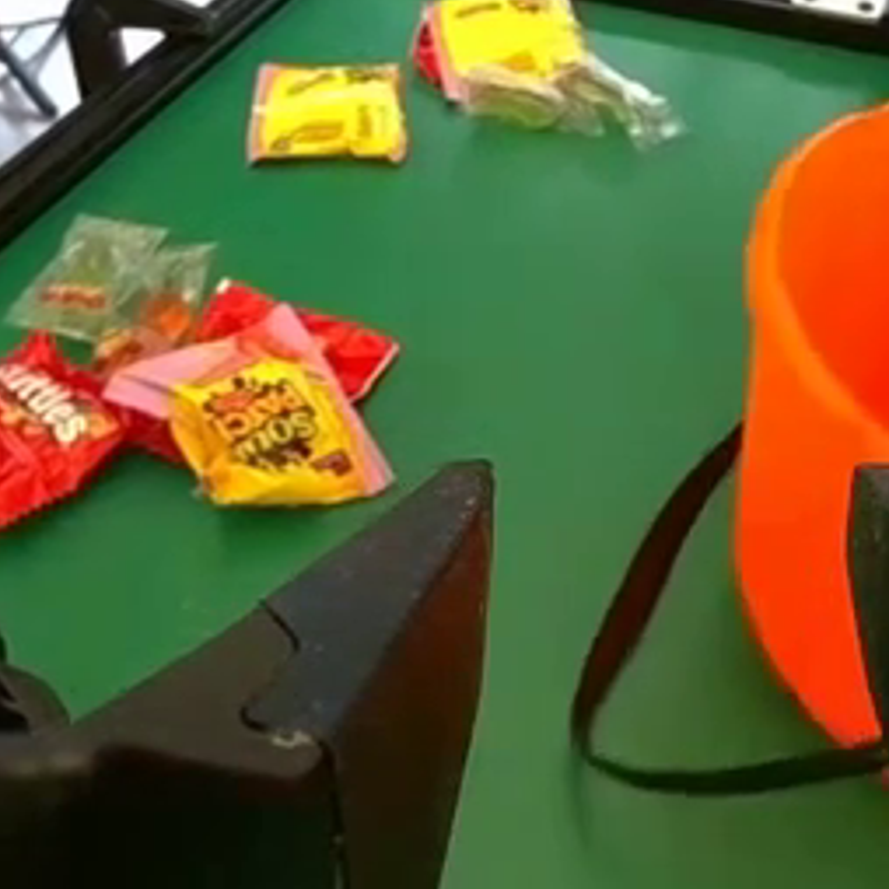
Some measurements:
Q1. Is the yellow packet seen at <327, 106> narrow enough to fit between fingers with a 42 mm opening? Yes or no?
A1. No.

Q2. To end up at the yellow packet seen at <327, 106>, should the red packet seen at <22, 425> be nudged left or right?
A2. Right.

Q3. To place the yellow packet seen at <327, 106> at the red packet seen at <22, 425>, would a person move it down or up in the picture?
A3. Down.

